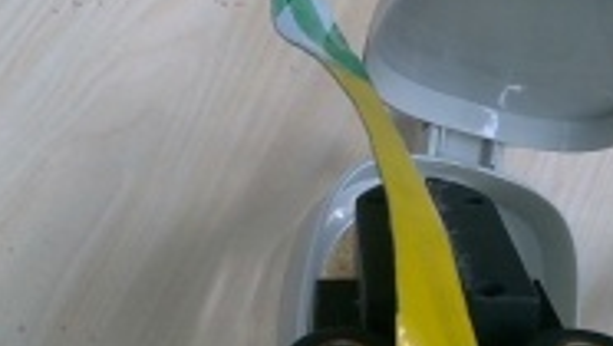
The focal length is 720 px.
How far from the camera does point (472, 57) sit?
17.2 cm

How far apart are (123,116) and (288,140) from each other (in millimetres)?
65

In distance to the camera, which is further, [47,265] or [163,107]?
[163,107]

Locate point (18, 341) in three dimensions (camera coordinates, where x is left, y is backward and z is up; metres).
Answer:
(0.101, -0.258, -0.060)

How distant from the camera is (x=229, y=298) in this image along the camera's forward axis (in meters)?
0.273

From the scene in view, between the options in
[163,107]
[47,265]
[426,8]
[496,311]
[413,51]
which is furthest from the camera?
[163,107]

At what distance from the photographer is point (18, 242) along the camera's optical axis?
0.268 meters

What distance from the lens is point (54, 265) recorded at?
0.877 feet

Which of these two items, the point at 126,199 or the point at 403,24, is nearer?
the point at 403,24

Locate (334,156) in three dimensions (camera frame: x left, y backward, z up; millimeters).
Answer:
(-12, -296, 7)

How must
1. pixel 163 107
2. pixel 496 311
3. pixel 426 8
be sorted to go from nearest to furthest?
pixel 496 311, pixel 426 8, pixel 163 107

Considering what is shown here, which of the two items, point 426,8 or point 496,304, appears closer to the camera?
point 496,304

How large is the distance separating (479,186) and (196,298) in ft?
0.411

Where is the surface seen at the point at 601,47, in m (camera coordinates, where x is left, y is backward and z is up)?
(-0.066, -0.156, 0.028)

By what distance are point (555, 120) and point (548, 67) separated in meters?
0.026

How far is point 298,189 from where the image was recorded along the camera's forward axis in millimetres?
290

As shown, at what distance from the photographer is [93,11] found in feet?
0.974

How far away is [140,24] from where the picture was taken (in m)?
0.298

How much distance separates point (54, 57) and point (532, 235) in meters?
0.196

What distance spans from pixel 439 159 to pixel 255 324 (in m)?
0.117

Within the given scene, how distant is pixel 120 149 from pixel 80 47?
45 millimetres

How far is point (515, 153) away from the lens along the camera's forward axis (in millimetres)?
310

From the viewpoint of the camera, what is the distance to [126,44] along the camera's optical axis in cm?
29.5
